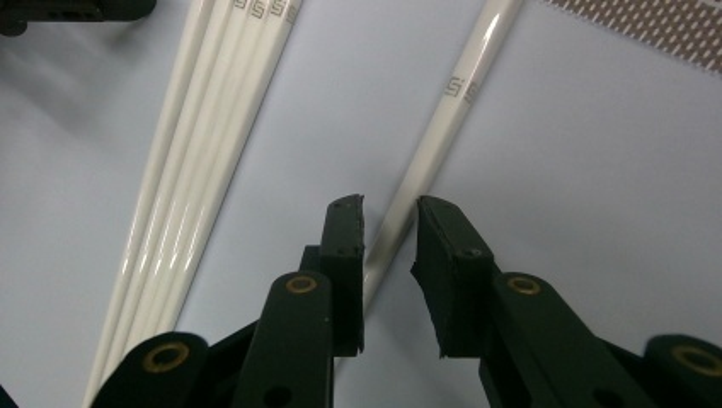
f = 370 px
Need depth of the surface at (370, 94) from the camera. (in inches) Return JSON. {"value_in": 4.5}
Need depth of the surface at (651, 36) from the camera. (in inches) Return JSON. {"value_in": 3.5}
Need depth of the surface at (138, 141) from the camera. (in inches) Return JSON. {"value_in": 5.8}
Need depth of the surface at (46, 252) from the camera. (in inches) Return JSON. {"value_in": 6.7}
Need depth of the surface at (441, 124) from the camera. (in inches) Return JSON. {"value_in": 4.2}
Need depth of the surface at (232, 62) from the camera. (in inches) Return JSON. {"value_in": 4.9}
